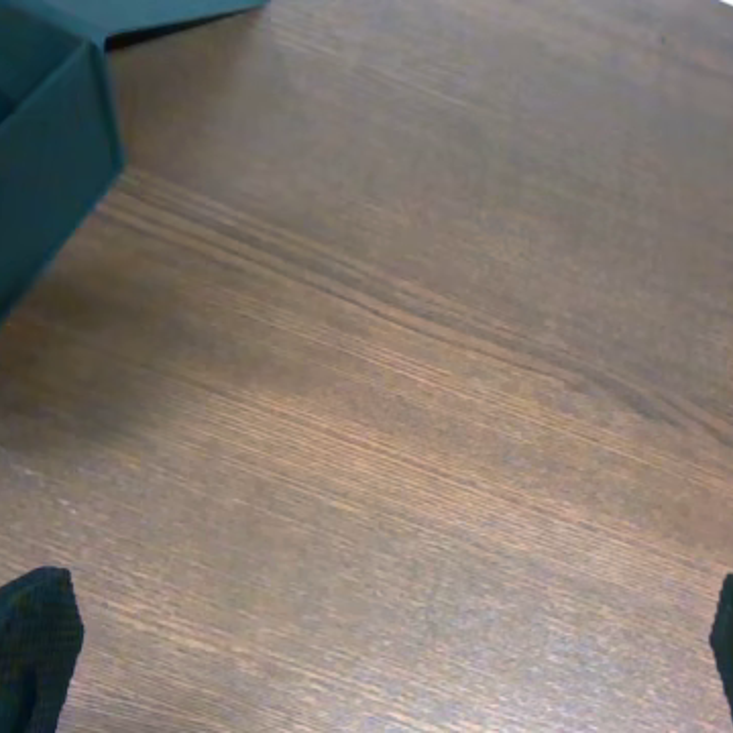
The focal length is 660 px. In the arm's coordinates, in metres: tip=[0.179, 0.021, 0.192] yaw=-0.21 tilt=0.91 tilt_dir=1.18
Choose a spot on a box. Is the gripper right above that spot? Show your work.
Box: at (9, 165)
Going straight down, the gripper lands at: (285, 662)
Gap right in the image: about -0.132 m
Gap up in the image: about 0.179 m
Image right, in the arm's axes = (cos(yaw), sin(yaw)) = (cos(-0.21), sin(-0.21)) = (0.978, -0.208)
Image up, in the arm's axes = (-sin(yaw), cos(yaw)) = (0.208, 0.978)
Move = gap right * image right + gap up * image up = -0.132 * (0.978, -0.208) + 0.179 * (0.208, 0.978) = (-0.092, 0.203) m
New position = tip + move = (0.179, 0.021) + (-0.092, 0.203) = (0.087, 0.224) m
Length of the move = sqrt((-0.092)^2 + 0.203^2) = 0.223 m
Lined up (within 0.02 m)? 0.223 >= 0.02, so no
